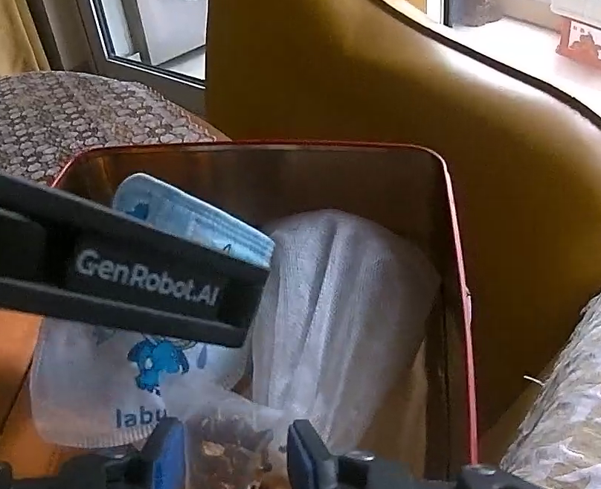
[INFO] depth to the surface at x=368, y=211: 25.4 cm.
[INFO] the surface at x=322, y=337 z-depth: 19.7 cm.
[INFO] distance from camera to the surface at x=201, y=30: 185.2 cm.
[INFO] the surface at x=164, y=248 camera depth: 11.2 cm.
[INFO] range the surface at x=368, y=211 to the surface at x=150, y=201: 11.3 cm.
[INFO] camera depth of the surface at x=210, y=301: 12.5 cm.
[INFO] range the surface at x=201, y=30 to the surface at x=265, y=228: 179.8 cm.
[INFO] closer: the surface at x=265, y=228 or the surface at x=150, y=201: The surface at x=150, y=201.
